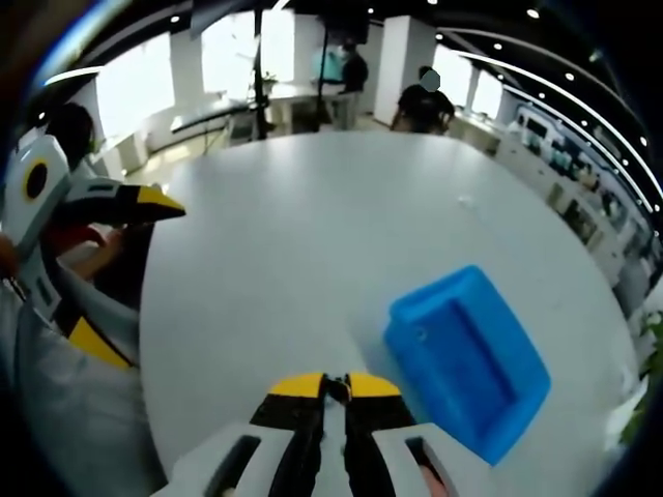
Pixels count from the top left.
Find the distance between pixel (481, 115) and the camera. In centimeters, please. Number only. 310.4
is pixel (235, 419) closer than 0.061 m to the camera no
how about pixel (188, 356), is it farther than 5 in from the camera yes
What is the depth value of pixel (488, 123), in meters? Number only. 2.978
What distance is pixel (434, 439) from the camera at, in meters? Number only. 0.045
